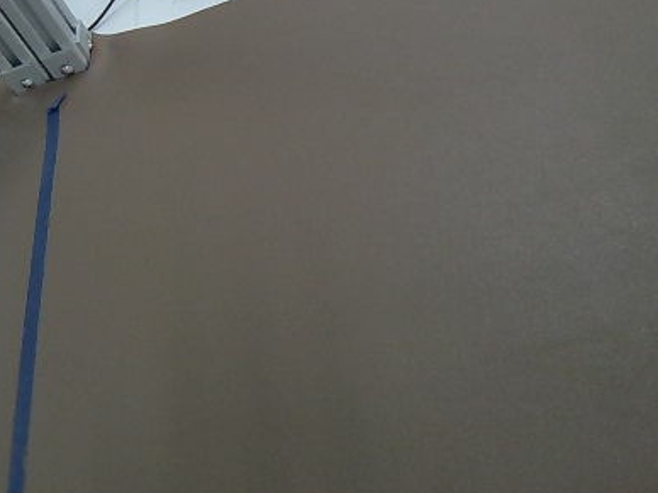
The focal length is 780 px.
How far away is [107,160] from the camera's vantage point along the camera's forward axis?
0.504 m

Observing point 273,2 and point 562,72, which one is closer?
point 562,72

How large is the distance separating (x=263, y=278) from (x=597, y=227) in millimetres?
166

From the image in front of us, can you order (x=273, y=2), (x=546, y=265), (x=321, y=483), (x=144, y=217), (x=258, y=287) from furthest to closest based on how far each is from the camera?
(x=273, y=2) > (x=144, y=217) > (x=258, y=287) > (x=546, y=265) > (x=321, y=483)

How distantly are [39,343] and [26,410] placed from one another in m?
0.041

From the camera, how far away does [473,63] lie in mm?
460

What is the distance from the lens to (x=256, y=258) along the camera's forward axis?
0.427 m

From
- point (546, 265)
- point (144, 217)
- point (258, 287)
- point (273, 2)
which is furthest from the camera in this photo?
point (273, 2)

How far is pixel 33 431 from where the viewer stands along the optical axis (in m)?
0.405

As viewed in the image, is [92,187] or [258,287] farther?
[92,187]

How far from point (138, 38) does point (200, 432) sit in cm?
31.7

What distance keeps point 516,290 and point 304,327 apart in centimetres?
10.3

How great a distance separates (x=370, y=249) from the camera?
1.343 feet

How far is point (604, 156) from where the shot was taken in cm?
40.2

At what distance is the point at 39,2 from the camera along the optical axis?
1.664 feet

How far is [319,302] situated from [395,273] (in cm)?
4.1

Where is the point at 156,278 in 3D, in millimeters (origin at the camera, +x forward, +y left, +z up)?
(438, 97, -18)

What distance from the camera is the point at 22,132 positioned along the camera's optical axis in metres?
0.547

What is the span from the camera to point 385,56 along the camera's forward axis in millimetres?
483

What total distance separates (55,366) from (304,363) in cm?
14.5

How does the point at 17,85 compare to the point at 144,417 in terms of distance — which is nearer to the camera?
the point at 144,417

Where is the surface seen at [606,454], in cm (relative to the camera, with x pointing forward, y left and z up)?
(32.6, -10.9, -8.2)

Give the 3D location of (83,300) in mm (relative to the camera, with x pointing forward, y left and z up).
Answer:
(444, 142, -32)
